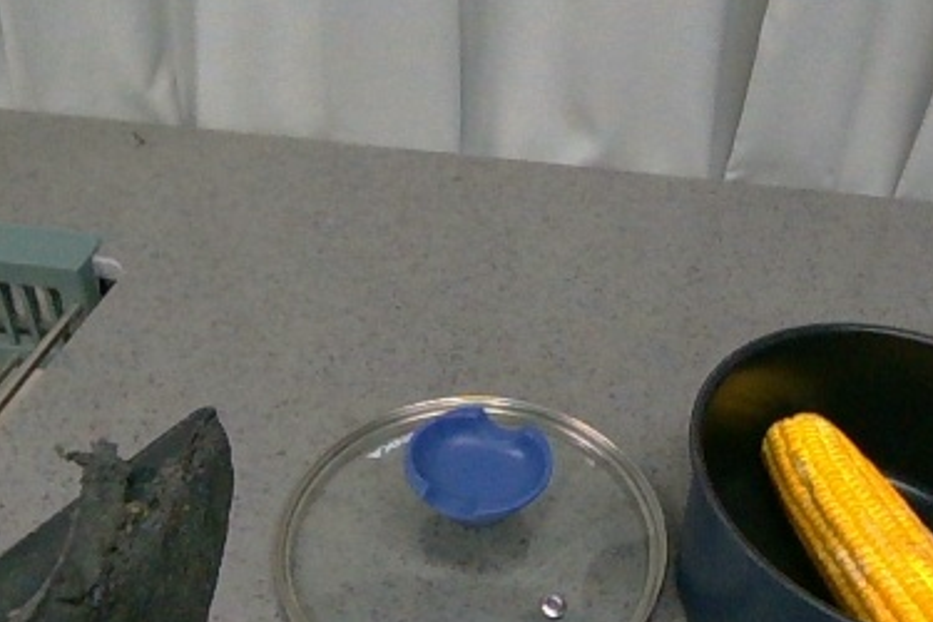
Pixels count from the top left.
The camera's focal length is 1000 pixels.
What is the two-direction offset between the gripper axis and the corn at x=899, y=583, in inches?
4.6 right and 8.3 down
Checking: how far is the corn at x=899, y=583 from my camera right now, in inches? Digits only.
14.1
